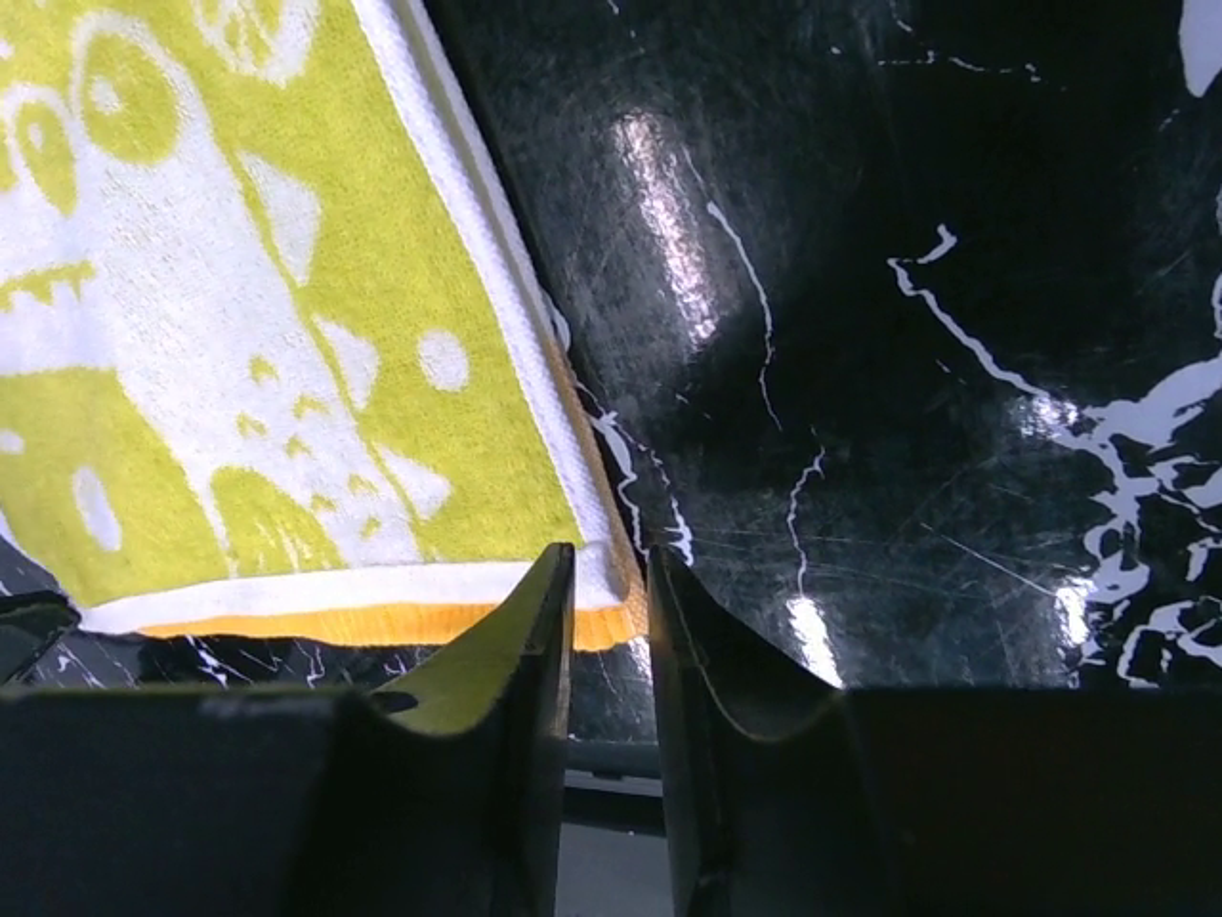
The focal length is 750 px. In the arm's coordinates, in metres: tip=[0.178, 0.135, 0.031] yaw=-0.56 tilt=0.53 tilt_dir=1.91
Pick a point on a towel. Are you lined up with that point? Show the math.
Towel: pixel (291, 411)
Going straight down, the gripper lands at: (653, 504)
Gap right in the picture ≈ -0.095 m
Gap up in the picture ≈ 0.008 m
Picture right, in the arm's axes = (cos(yaw), sin(yaw)) = (cos(-0.56), sin(-0.56)) = (0.847, -0.531)
Picture up, in the arm's axes = (-sin(yaw), cos(yaw)) = (0.531, 0.847)
Move = gap right × picture right + gap up × picture up = -0.095 × (0.847, -0.531) + 0.008 × (0.531, 0.847) = (-0.076, 0.057) m
New position = tip + move = (0.178, 0.135) + (-0.076, 0.057) = (0.102, 0.192) m
Distance to move = √((-0.076)² + 0.057²) = 0.095 m
Lined up (within 0.02 m)? 0.095 ≥ 0.02, so no
